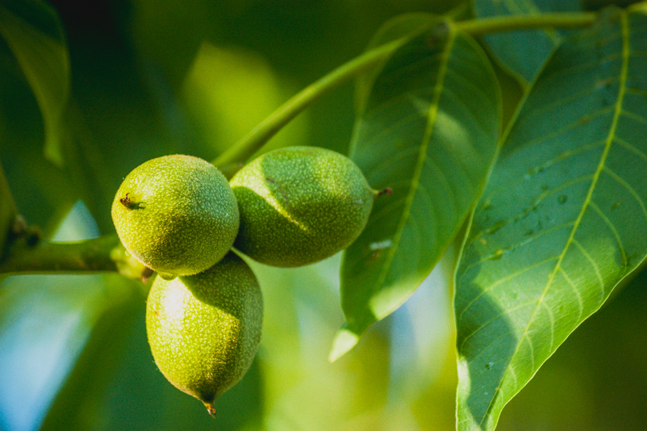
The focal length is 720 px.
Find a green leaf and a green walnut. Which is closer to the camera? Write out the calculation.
Green leaf: at (418, 167), depth ≈ 24.3 cm
Green walnut: at (206, 327), depth ≈ 19.8 cm
Depths: 19.8 < 24.3
Closer to the camera: green walnut
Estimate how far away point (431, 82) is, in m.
0.251
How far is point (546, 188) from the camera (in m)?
0.222
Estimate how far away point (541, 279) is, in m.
0.206
